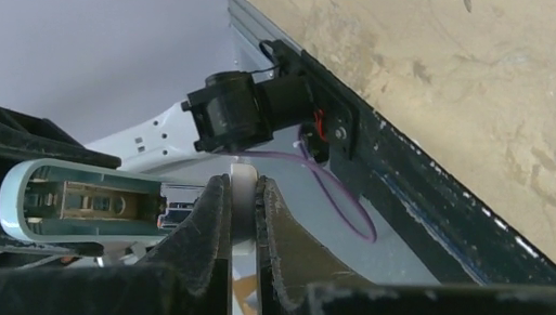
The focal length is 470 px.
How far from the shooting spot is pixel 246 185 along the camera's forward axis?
132 mm

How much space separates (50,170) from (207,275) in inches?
4.54

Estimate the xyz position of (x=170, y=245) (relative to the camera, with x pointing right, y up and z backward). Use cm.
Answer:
(-2.1, -1.7, -9.0)

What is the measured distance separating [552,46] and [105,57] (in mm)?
643

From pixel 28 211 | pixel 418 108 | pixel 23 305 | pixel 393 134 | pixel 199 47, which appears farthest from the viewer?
pixel 199 47

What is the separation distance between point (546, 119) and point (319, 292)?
304 millimetres

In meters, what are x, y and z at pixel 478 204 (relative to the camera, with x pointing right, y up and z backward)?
(0.152, -0.035, -0.370)

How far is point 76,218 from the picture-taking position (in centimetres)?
16.4

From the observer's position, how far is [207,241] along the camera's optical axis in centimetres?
9.1

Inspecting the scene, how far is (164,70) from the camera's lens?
79.3cm

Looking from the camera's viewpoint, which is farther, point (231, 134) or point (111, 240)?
point (231, 134)

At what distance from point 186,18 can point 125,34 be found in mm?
103

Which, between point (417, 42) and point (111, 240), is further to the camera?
point (417, 42)

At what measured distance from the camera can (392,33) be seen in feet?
1.315

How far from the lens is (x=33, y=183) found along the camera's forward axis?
16.1cm

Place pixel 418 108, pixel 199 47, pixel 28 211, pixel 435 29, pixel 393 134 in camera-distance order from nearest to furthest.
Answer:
pixel 28 211 → pixel 435 29 → pixel 418 108 → pixel 393 134 → pixel 199 47

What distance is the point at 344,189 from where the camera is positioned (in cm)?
57.1

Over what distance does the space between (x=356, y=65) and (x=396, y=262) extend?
212 millimetres

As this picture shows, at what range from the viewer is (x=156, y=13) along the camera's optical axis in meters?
0.727

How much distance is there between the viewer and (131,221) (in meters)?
0.174

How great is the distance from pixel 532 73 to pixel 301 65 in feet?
1.037

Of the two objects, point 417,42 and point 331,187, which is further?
point 331,187

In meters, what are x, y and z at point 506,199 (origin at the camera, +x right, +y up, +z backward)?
(0.161, -0.029, -0.344)
